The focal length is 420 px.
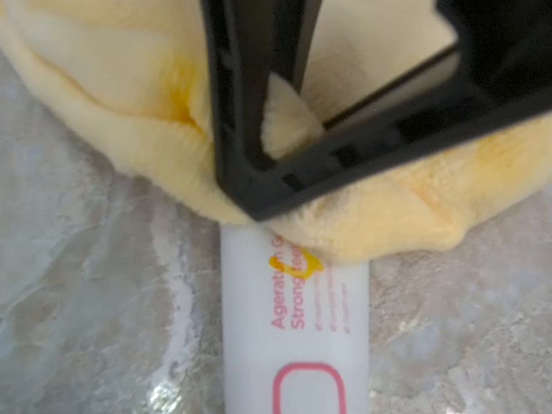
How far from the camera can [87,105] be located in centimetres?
10.8

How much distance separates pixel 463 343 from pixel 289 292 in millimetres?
61

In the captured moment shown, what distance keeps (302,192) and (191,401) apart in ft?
0.188

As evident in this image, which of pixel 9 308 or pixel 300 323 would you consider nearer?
pixel 300 323

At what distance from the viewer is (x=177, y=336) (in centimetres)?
10.8

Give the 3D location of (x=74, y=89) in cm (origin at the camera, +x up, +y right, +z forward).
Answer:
(2.6, -4.9, 11.0)

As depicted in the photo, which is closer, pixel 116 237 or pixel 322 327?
pixel 322 327

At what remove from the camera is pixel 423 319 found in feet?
0.384

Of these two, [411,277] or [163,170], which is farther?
[411,277]

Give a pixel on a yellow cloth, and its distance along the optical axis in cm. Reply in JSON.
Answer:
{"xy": [99, 38], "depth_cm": 10.7}

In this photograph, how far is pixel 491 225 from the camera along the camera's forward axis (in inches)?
5.23

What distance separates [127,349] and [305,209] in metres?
0.057

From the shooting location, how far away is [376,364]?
0.110 meters

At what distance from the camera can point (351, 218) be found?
0.091 m

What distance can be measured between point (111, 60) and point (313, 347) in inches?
3.07

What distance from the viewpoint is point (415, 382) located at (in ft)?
0.358

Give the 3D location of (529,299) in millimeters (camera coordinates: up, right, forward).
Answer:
(-27, 79, 123)

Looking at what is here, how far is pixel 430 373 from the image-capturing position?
0.363ft

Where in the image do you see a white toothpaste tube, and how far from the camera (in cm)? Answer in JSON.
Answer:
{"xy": [299, 393], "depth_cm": 8.1}
